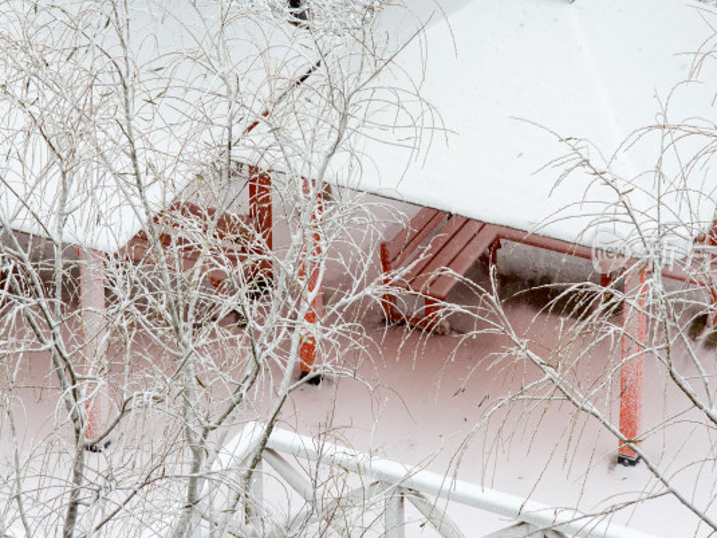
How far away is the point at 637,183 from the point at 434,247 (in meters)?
5.51

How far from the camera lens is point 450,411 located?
681 inches

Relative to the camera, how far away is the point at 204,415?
8964 millimetres

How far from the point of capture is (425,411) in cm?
1738

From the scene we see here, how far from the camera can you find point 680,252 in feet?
40.9

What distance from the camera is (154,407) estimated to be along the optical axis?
28.5 ft

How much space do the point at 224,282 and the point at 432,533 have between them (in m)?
5.08

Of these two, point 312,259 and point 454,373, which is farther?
point 454,373

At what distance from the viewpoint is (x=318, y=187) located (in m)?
8.81

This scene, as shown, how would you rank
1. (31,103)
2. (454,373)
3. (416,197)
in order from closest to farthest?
(31,103), (416,197), (454,373)

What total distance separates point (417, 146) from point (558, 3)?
8.64 feet

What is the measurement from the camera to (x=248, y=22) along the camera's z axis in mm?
17970

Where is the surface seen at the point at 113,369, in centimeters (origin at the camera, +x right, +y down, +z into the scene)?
(-176, 72, 1716)

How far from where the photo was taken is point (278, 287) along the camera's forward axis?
884 cm

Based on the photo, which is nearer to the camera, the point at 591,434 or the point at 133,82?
the point at 133,82

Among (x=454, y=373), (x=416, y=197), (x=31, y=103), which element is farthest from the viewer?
(x=454, y=373)

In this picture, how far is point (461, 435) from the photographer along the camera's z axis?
16323 mm

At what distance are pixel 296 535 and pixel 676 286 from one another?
36.1 ft

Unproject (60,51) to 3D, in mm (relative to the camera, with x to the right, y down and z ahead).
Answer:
(-1022, -746, 8211)

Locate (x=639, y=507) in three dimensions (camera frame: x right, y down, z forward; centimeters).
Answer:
(180, 153, 1536)

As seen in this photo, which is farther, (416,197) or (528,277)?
(528,277)

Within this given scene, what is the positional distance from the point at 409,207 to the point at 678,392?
5377 mm

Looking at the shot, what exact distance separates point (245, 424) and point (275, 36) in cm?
486
